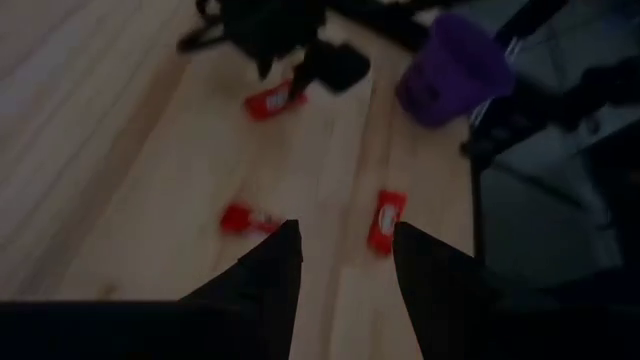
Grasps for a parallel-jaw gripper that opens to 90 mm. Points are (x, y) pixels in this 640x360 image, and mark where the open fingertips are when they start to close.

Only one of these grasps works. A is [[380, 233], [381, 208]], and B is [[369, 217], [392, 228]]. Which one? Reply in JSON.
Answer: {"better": "B", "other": "too_narrow"}

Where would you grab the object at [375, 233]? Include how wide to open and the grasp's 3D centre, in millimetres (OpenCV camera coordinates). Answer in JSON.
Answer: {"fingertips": [[371, 212], [399, 227]], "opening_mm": 44, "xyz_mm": [82, 48, 422]}

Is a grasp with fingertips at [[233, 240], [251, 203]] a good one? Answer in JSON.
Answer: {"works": true}

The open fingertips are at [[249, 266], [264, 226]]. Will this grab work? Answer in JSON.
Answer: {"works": false, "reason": "finger_hits_object"}

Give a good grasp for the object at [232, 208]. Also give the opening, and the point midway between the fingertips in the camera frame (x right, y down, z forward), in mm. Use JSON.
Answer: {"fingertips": [[238, 246], [258, 203]], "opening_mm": 54, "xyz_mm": [-80, 44, 351]}

